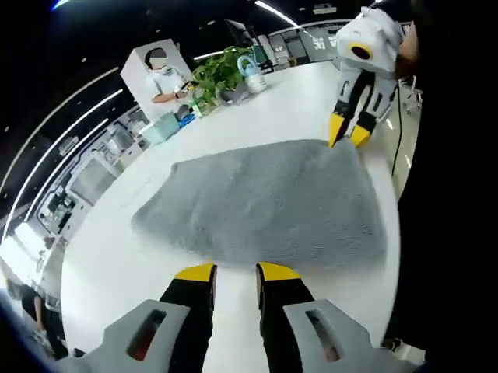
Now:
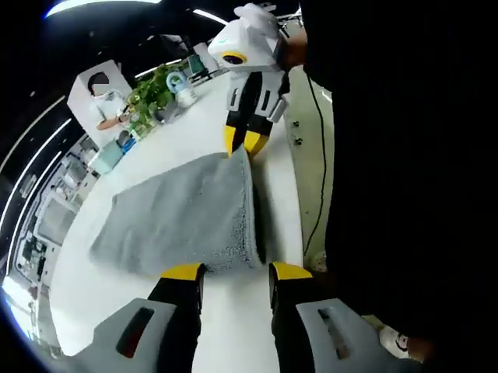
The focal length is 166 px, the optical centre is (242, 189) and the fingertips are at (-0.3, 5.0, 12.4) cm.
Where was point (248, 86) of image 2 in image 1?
[359, 82]
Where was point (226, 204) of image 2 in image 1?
[336, 192]
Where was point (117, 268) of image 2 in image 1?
[170, 242]
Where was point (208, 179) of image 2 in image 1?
[313, 164]
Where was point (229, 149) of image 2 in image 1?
[332, 138]
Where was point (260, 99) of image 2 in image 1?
[372, 99]
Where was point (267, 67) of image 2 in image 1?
[384, 73]
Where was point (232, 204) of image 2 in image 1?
[344, 194]
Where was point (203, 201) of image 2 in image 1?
[306, 182]
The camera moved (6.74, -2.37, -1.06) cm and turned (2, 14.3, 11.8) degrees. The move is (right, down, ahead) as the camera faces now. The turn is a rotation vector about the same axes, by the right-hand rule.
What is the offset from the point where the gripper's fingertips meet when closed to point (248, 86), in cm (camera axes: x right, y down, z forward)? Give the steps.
Same point in image 1: (359, 82)
Lens distortion: too large to triangulate
Depth by eye ≈ 18.8 cm
Right of the camera ≈ 0.8 cm
Down from the camera ≈ -13.6 cm
Offset = (right, down, depth) − fingertips = (0.8, -13.6, 18.8) − (-0.3, 5.0, 12.4) = (1.1, -18.6, 6.4) cm
Would the fingertips close on that exact spot? no
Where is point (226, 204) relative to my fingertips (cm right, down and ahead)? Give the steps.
Same point in image 1: (336, 192)
Lens distortion: too large to triangulate
Depth by eye ≈ 16.8 cm
Right of the camera = (x − centre x) × depth ÷ focal length = (226 − 242) × 16.8 ÷ 166 = -1.6 cm
Down from the camera = (y − centre y) × depth ÷ focal length = (204 − 189) × 16.8 ÷ 166 = 1.5 cm
Offset = (right, down, depth) − fingertips = (-1.6, 1.5, 16.8) − (-0.3, 5.0, 12.4) = (-1.3, -3.5, 4.4) cm
Would the fingertips close on that exact spot? no
